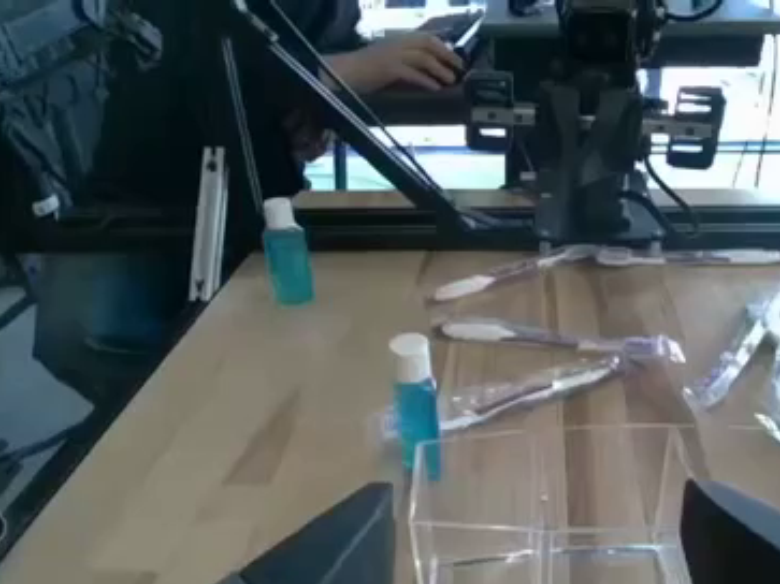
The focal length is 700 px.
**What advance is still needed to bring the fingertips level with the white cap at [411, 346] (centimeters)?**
For the fingertips to be even with the white cap at [411, 346], the arm must advance 26.9 cm.

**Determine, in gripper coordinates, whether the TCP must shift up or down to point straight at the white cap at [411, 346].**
To aim directly at the white cap at [411, 346], the end effector must shift, in its own frame, down.

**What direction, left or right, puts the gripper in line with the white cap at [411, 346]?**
Compared with the jaws, the white cap at [411, 346] is off to the left.

